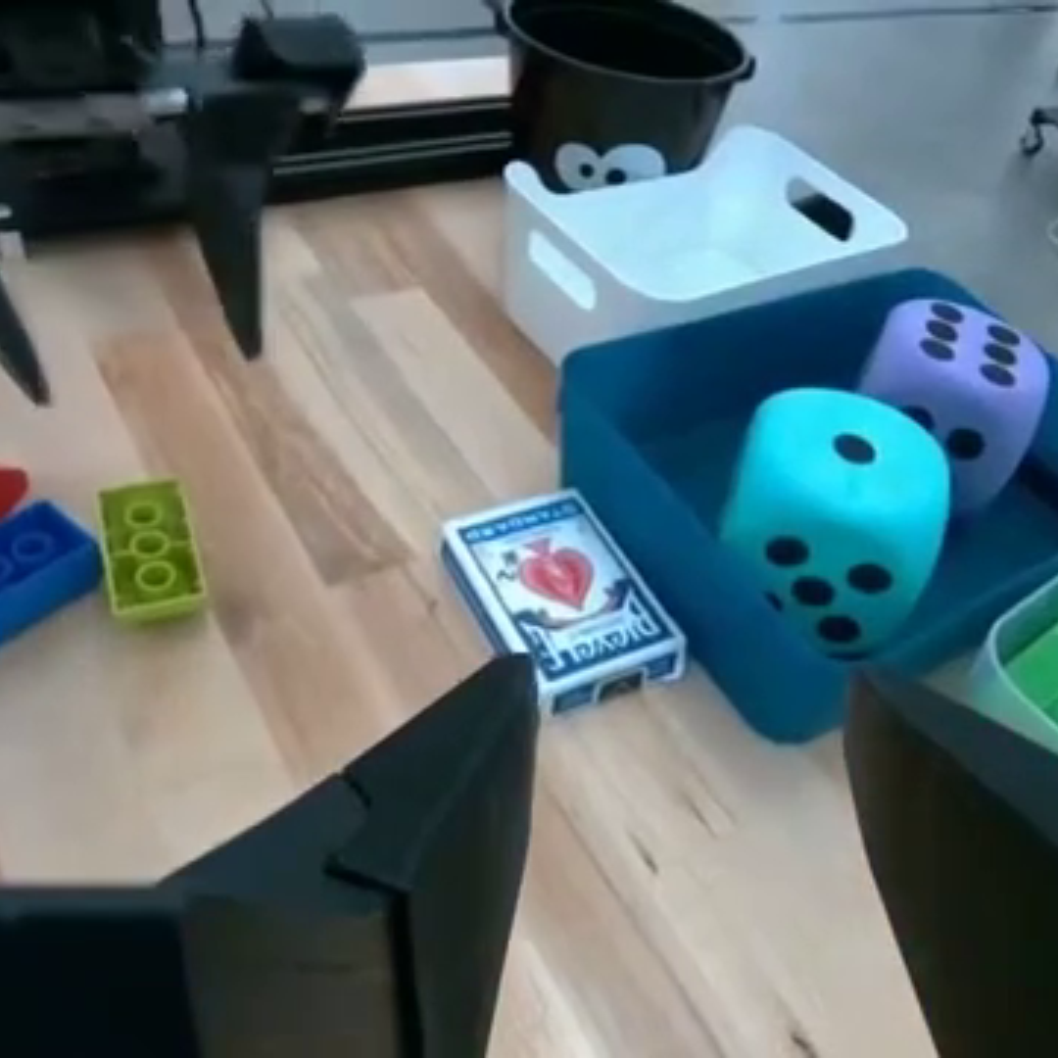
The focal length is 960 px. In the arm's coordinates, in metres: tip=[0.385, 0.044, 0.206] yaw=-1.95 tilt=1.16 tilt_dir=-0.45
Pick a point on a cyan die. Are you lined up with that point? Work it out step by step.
Cyan die: at (841, 515)
Going straight down, the gripper lands: below the image
Error right in the image ≈ 0.100 m
Error up in the image ≈ 0.187 m
Image right, in the arm's axes = (cos(yaw), sin(yaw)) = (cos(-1.95), sin(-1.95)) = (-0.370, -0.929)
Image up, in the arm's axes = (-sin(yaw), cos(yaw)) = (0.929, -0.370)
Move = error right × image right + error up × image up = 0.100 × (-0.370, -0.929) + 0.187 × (0.929, -0.370) = (0.137, -0.162) m
Target = tip + move = (0.385, 0.044) + (0.137, -0.162) = (0.522, -0.118) m
Length of the move = √(0.137² + (-0.162)²) = 0.212 m
Lined up (within 0.02 m)? 0.212 ≥ 0.02, so no
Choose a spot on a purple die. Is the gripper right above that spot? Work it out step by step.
Purple die: at (965, 383)
Going straight down, the gripper lands: below the image
Error right in the image ≈ 0.173 m
Error up in the image ≈ 0.282 m
Image right, in the arm's axes = (cos(yaw), sin(yaw)) = (cos(-1.95), sin(-1.95)) = (-0.370, -0.929)
Image up, in the arm's axes = (-sin(yaw), cos(yaw)) = (0.929, -0.370)
Move = error right × image right + error up × image up = 0.173 × (-0.370, -0.929) + 0.282 × (0.929, -0.370) = (0.198, -0.265) m
Target = tip + move = (0.385, 0.044) + (0.198, -0.265) = (0.583, -0.221) m
Length of the move = √(0.198² + (-0.265)²) = 0.331 m
Lined up (within 0.02 m)? 0.331 ≥ 0.02, so no
